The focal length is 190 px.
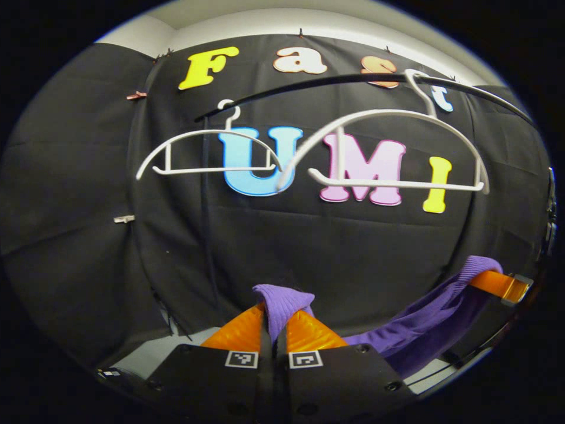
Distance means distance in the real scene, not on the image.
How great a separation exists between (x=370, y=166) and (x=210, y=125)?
26.01 inches

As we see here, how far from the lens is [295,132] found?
63.8 centimetres

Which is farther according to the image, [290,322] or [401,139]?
[401,139]

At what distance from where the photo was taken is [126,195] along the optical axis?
695mm

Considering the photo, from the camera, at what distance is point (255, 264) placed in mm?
764

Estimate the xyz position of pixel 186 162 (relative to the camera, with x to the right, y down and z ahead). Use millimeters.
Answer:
(-412, -246, 711)

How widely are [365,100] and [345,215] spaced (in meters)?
0.507

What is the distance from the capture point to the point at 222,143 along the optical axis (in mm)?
667

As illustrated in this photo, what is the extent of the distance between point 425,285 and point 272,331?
0.858 meters

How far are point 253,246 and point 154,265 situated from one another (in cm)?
61.9

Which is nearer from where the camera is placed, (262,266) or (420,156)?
(420,156)

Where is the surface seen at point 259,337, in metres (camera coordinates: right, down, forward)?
(-0.011, 0.077, 0.080)

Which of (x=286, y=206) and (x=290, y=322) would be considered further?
(x=286, y=206)

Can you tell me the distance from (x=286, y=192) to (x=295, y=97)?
0.435 metres

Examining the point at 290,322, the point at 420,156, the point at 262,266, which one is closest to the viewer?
the point at 290,322

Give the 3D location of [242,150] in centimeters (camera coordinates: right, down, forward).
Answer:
(-15.1, -26.6, 66.8)

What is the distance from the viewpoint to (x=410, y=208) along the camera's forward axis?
0.573 meters

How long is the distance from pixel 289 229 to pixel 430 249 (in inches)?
22.96

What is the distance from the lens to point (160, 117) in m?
0.657

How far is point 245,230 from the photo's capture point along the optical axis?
0.728m

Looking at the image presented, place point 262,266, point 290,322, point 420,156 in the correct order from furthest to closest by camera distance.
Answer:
point 262,266 > point 420,156 > point 290,322

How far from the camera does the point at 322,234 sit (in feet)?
2.203

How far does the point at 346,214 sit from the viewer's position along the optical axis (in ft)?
2.101
